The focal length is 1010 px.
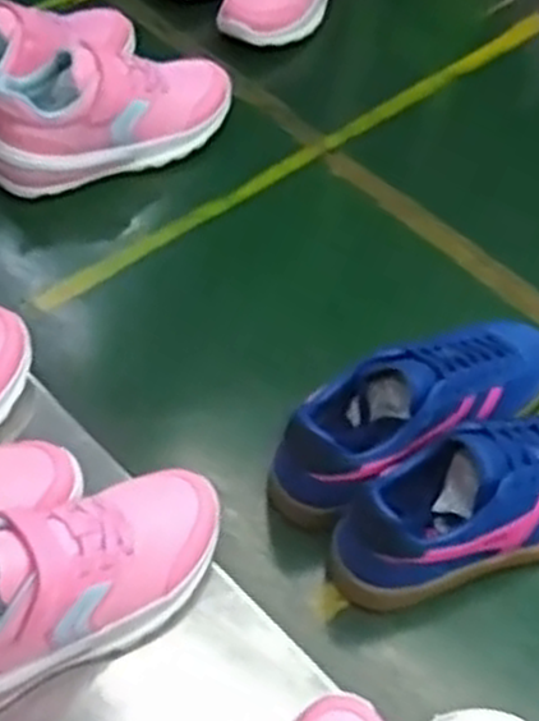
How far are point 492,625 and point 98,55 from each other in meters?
0.567

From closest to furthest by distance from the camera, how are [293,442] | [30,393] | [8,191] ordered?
[293,442] → [30,393] → [8,191]

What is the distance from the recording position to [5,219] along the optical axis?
3.066 feet

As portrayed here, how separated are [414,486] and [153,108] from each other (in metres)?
0.424

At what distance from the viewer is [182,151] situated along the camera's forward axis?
946 millimetres

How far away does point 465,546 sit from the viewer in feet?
2.203

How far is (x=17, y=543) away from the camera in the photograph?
0.570 m

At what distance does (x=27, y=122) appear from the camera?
869 mm

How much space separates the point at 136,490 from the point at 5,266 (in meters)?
0.303

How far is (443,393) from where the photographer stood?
69.8 cm

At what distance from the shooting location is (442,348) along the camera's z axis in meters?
0.744

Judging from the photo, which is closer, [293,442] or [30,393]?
[293,442]

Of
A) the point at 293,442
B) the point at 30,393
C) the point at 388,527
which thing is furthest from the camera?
the point at 30,393

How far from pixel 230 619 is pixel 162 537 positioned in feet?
0.256

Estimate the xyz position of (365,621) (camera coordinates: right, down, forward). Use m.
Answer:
(0.069, 0.186, 0.709)

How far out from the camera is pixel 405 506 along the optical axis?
708mm

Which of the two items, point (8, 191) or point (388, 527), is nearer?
point (388, 527)

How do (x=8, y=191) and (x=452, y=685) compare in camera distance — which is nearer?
(x=452, y=685)

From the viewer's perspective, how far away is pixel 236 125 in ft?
3.211

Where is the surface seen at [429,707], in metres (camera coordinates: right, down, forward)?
(0.108, 0.235, 0.672)

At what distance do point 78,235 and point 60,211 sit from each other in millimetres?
30

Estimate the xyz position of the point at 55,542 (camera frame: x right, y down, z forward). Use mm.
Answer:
(-124, 106, 582)

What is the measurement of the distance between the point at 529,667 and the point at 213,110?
0.560 meters
